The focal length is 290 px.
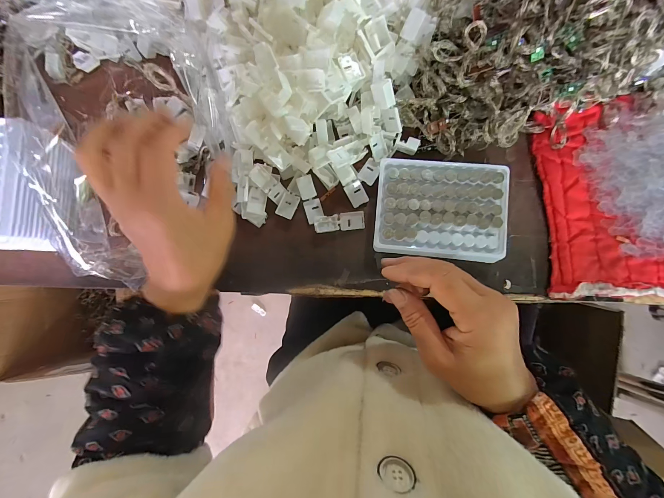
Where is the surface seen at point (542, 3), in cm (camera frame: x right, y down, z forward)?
(18.0, -21.1, 24.5)

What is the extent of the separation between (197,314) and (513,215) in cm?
33.5

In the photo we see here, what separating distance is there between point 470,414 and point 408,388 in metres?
0.06

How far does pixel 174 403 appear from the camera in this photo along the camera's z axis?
9.73 inches

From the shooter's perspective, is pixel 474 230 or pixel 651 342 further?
pixel 651 342

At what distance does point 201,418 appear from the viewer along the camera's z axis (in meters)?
0.28

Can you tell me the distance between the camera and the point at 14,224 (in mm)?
289

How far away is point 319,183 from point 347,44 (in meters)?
0.14

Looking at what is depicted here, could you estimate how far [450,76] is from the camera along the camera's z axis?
28.2 centimetres

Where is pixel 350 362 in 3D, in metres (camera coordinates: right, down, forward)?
(0.020, 0.118, 0.297)

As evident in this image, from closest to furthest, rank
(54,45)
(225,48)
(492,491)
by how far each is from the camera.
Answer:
(492,491)
(225,48)
(54,45)

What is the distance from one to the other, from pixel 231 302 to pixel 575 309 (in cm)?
104.8

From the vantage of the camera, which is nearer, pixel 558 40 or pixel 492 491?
pixel 492 491

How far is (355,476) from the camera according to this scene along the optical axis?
0.19 metres

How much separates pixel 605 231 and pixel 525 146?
120 millimetres

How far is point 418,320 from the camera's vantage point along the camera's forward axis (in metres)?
0.21

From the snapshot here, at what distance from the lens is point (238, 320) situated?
105.6cm

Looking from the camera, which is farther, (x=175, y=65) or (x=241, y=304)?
(x=241, y=304)

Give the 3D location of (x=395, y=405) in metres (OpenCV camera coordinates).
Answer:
(0.053, 0.130, 0.238)

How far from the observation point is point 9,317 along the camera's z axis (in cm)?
82.5

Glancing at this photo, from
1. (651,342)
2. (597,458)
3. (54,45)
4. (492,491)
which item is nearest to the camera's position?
(492,491)

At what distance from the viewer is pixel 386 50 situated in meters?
0.28

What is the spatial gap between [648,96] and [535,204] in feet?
0.52
